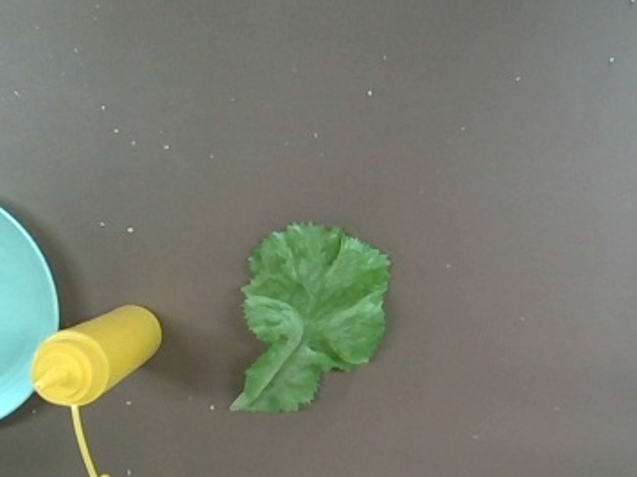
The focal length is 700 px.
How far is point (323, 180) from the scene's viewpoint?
552mm

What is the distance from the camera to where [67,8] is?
0.55 m

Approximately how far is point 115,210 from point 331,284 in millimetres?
180

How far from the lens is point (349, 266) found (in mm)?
544

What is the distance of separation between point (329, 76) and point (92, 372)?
0.28 m

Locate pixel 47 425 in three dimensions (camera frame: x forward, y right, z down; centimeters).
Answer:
(56.9, -22.6, 15.6)

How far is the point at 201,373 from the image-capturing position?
563mm

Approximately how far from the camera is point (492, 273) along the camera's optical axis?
21.69 inches

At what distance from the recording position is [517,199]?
0.55 meters

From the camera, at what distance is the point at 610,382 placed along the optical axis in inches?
21.70

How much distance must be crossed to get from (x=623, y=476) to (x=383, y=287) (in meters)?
0.26

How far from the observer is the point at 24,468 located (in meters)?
0.57

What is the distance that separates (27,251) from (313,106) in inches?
9.77

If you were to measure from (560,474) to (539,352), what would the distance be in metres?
0.11

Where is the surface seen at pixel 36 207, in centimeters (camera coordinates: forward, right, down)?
(56.0, -22.3, -2.4)

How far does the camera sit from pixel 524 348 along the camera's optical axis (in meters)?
0.55

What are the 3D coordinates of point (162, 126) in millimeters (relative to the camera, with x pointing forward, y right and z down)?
(554, -120, -86)

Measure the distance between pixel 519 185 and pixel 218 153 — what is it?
0.24 metres
